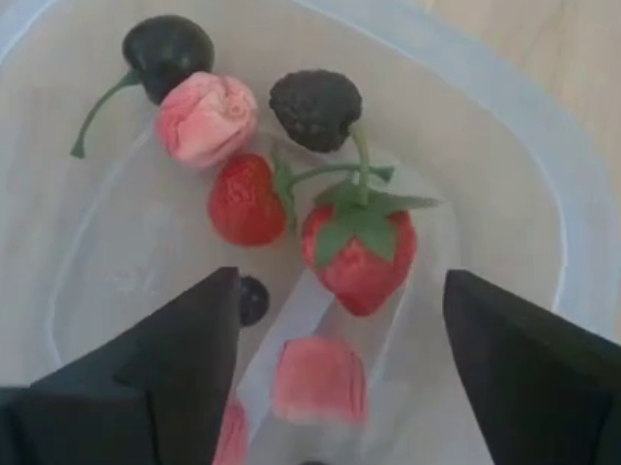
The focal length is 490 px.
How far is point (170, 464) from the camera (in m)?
0.07
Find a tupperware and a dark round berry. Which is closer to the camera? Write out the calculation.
Tupperware: pixel (2, 247), depth ≈ 16.3 cm
Dark round berry: pixel (315, 96), depth ≈ 13.5 cm
Comparison: 13.5 < 16.3
Closer: dark round berry
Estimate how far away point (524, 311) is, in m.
0.08
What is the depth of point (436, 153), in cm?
15.8
